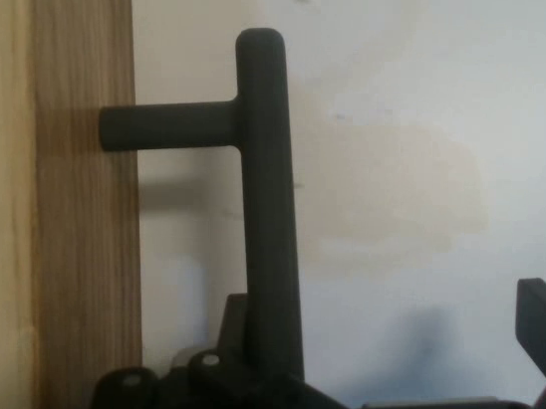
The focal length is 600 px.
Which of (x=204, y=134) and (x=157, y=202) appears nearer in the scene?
(x=204, y=134)

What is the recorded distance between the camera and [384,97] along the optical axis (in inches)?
9.89

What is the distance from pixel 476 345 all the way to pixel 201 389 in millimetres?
153

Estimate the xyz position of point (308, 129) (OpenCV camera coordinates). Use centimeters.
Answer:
(1.5, -3.1, 24.9)

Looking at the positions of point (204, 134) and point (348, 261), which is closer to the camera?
point (204, 134)

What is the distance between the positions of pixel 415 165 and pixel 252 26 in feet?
0.294

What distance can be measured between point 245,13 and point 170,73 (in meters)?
0.040

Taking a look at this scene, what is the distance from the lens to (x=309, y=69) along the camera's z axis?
0.252 meters

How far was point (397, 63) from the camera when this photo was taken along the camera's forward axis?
253mm

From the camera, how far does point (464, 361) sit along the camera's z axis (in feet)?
0.784

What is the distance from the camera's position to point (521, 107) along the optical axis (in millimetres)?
251

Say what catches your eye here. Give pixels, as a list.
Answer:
- handle (268,216)

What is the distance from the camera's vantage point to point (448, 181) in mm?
248

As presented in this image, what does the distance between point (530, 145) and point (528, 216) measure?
29 millimetres

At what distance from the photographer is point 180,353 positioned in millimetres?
237

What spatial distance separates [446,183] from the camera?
24.7 centimetres

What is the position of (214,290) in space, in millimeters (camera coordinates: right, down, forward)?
(-23, 34, 241)
